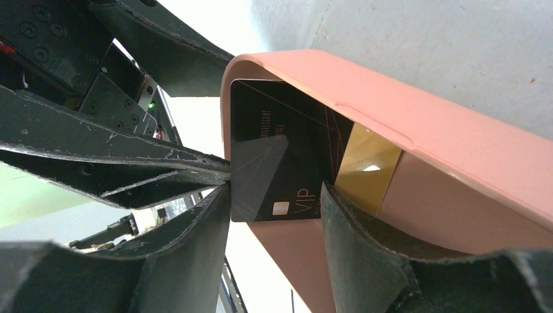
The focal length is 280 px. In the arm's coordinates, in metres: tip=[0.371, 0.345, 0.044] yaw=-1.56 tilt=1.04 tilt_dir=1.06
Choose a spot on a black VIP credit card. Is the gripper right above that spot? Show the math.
Black VIP credit card: pixel (289, 132)
Where the gripper would land: (275, 188)
Error right in the image ≈ 0.010 m
Error up in the image ≈ 0.035 m
Image right, in the arm's axes = (cos(yaw), sin(yaw)) = (cos(-1.56), sin(-1.56)) = (0.011, -1.000)
Image up, in the arm's axes = (-sin(yaw), cos(yaw)) = (1.000, 0.011)
Move = error right × image right + error up × image up = 0.010 × (0.011, -1.000) + 0.035 × (1.000, 0.011) = (0.035, -0.010) m
Target = tip + move = (0.371, 0.345) + (0.035, -0.010) = (0.406, 0.335) m
Distance to move = √(0.035² + (-0.010)²) = 0.036 m
Lined up (within 0.02 m)? 0.036 ≥ 0.02, so no
